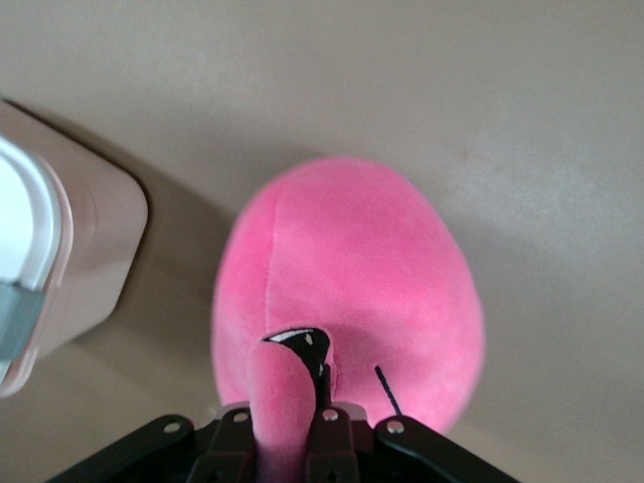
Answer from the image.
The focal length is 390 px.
- the box near (70, 263) compared to the toy near (352, 293), nearer: the toy
- true distance the box near (70, 263) to the toy near (352, 293): 25.9 cm
- the spot at pixel (51, 251) depth estimate: 28.7 cm
- the spot at pixel (346, 323)-the spot at pixel (164, 116) closer to camera: the spot at pixel (346, 323)
